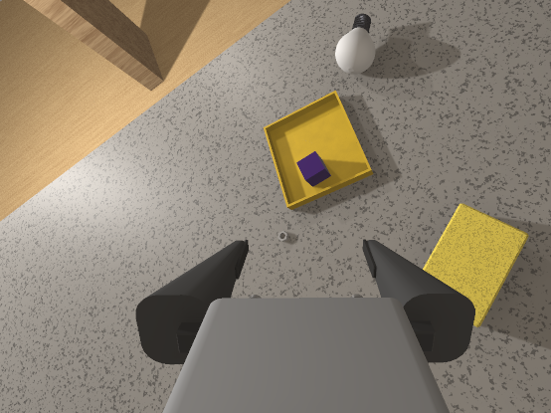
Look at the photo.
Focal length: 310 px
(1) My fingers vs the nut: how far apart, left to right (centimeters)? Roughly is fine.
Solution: Left by 3 cm.
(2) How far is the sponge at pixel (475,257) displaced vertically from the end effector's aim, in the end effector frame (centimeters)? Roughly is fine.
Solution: Down by 8 cm.
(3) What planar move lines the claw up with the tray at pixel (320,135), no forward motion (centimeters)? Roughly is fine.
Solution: Right by 2 cm, up by 2 cm.
